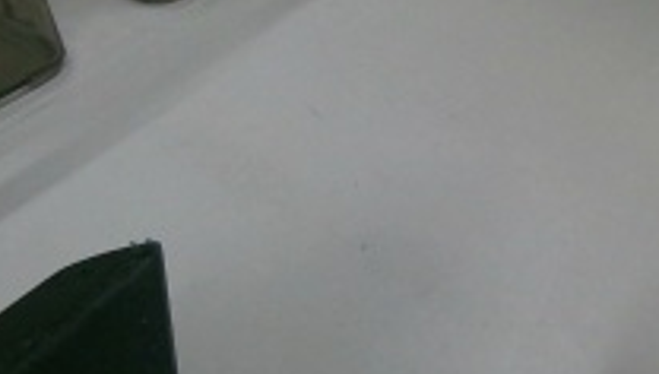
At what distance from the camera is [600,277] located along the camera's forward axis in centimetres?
15.7

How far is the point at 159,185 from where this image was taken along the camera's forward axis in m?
0.18

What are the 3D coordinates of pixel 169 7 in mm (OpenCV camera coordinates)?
(-47, -54, 224)

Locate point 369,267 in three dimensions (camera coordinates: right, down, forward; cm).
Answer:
(1.0, 1.9, 15.9)

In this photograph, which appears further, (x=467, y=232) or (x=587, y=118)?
(x=587, y=118)

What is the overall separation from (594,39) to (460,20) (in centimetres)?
4.5

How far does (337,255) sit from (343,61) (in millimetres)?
71

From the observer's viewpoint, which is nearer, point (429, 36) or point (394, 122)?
point (394, 122)

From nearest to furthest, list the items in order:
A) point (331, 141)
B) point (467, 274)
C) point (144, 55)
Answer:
point (467, 274) → point (331, 141) → point (144, 55)

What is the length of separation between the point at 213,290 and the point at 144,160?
0.04m

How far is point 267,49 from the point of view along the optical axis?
8.33 inches

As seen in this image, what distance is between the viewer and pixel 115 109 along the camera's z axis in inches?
7.63

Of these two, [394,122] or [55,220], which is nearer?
[55,220]

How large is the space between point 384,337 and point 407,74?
88 mm

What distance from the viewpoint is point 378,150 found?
0.18 m

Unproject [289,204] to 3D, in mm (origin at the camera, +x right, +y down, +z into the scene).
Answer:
(-9, 4, 172)

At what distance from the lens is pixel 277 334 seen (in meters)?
0.15

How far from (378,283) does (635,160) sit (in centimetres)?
8.4

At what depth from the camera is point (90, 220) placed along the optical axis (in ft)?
0.56

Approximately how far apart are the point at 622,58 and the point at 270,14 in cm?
11.3

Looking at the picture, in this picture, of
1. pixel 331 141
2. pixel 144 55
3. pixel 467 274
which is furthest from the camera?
pixel 144 55

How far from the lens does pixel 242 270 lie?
0.16 metres

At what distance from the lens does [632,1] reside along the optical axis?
235mm
